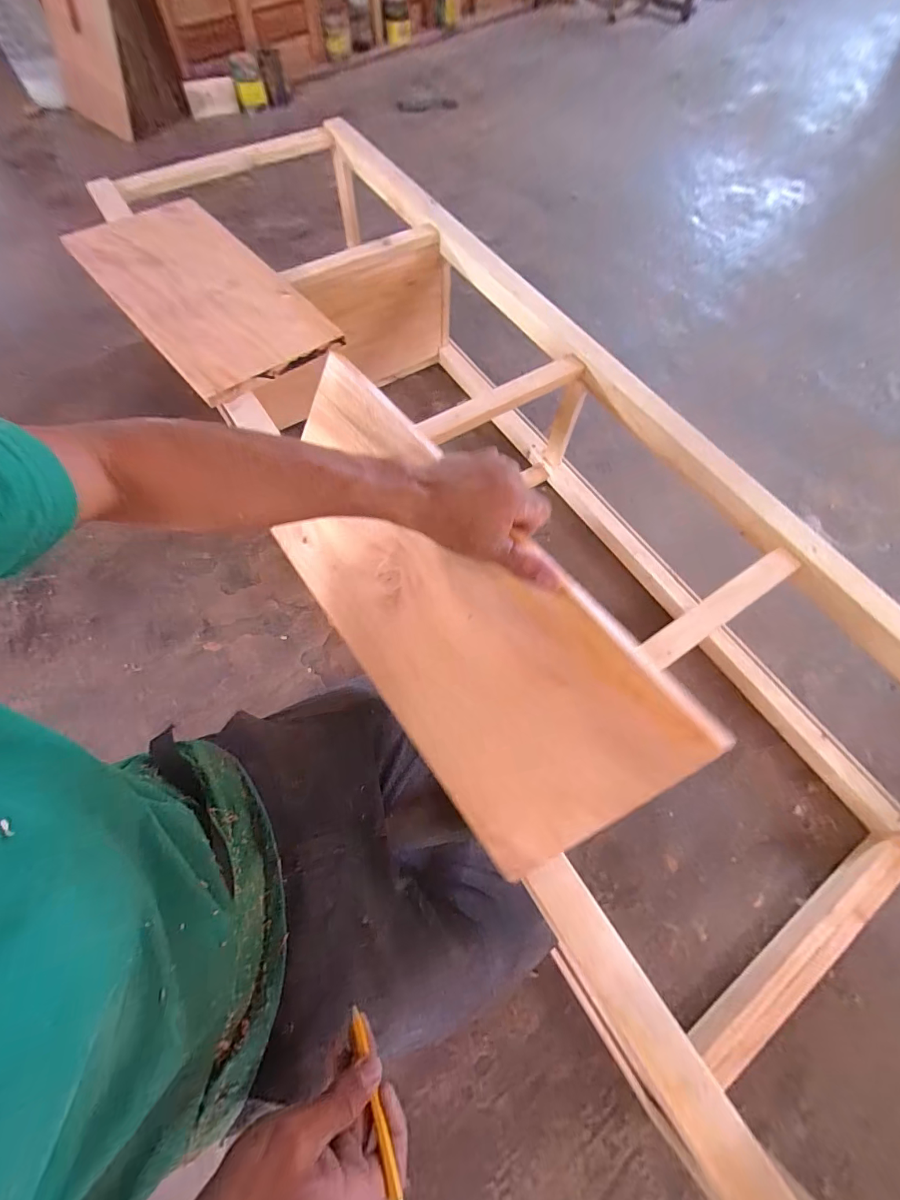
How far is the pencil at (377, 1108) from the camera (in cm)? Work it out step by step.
Opposite edges: (353, 1008), (394, 1199)
Actual span across the line of sight ≈ 13.8 cm
Apparent span = √((394 - 353)² + (1199 - 1008)²) = 195 px
Focal length ≈ 440 px
Depth = focal length × actual span / apparent span = 440 × 13.8 / 195 = 31.1 cm
